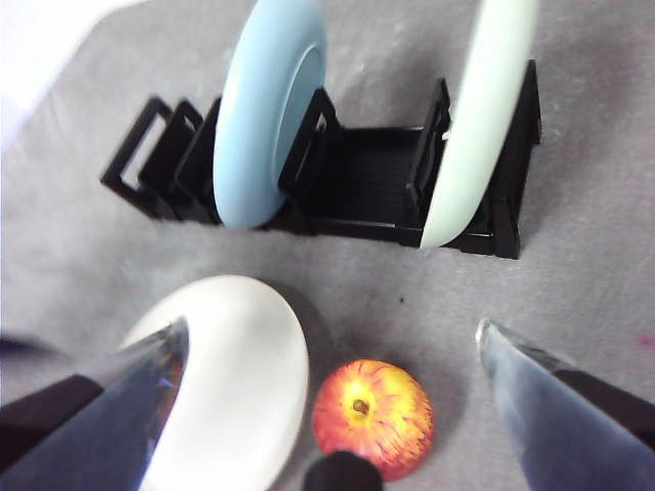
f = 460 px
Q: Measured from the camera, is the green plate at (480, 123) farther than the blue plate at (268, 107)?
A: No.
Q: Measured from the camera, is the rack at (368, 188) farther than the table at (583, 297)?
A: Yes.
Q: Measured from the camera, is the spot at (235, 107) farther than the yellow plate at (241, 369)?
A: No.
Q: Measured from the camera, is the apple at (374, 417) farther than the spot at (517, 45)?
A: Yes.
